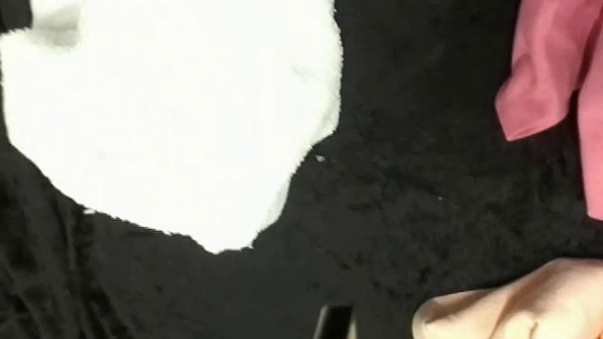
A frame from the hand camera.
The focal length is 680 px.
1. In three-dimensional space, how far apart are the point at (305, 323) and the point at (140, 259)? No need to be exact.
11 cm
2. Give a pixel on the black velvet drape, and its distance along the optical axis in cm. Don't guess: give 'skip' if it isn't shown.
(408, 205), 41 cm
